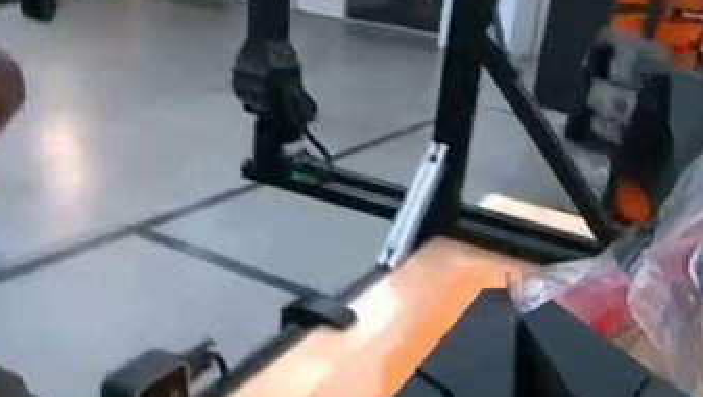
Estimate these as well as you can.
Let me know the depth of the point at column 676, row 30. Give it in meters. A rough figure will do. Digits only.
2.27
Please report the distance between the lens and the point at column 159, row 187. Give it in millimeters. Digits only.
3122
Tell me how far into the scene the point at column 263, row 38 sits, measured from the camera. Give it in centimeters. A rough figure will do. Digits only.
81
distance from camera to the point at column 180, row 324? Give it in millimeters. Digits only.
2107
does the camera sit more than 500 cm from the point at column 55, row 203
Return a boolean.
False
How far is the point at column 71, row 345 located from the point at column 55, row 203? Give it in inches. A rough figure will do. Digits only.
42
